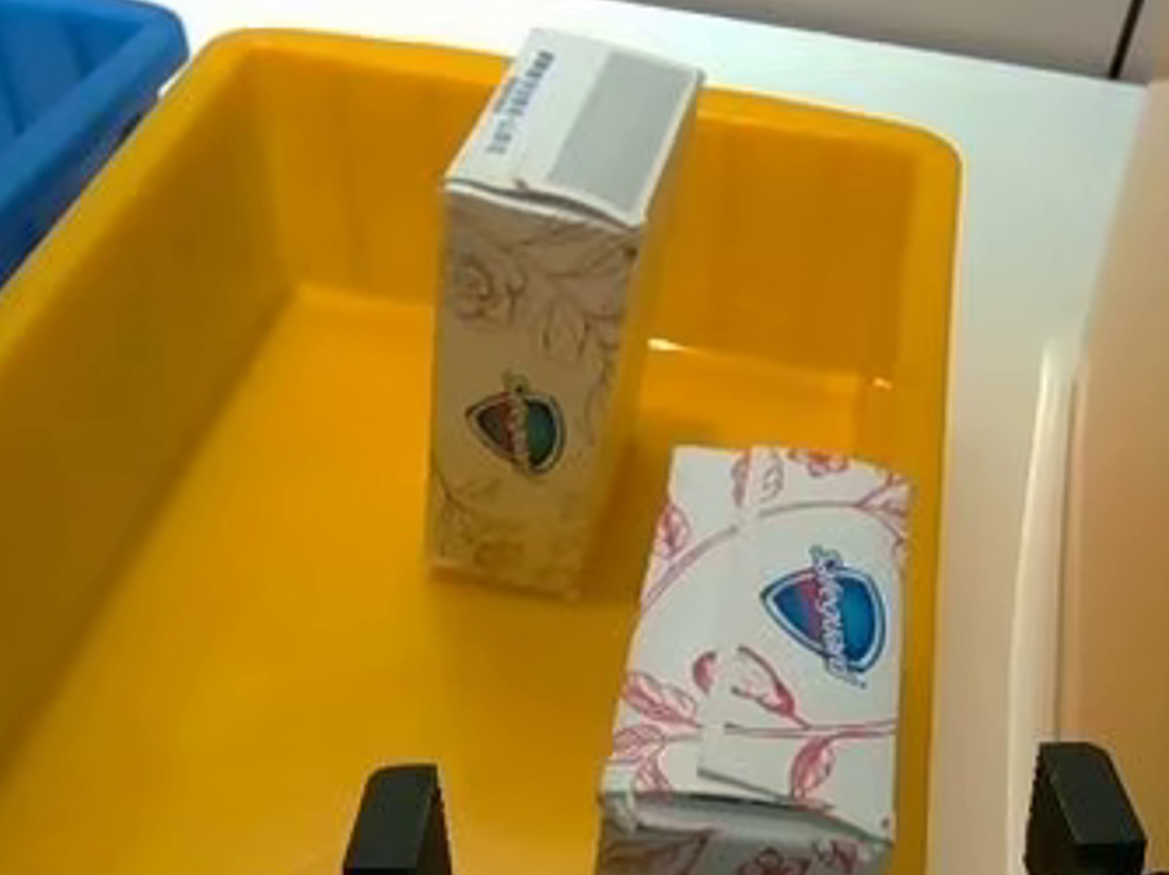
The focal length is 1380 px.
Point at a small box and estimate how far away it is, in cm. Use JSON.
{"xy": [561, 180], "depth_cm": 22.6}
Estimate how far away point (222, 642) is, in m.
0.28
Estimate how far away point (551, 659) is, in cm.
28.4
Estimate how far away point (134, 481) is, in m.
0.29
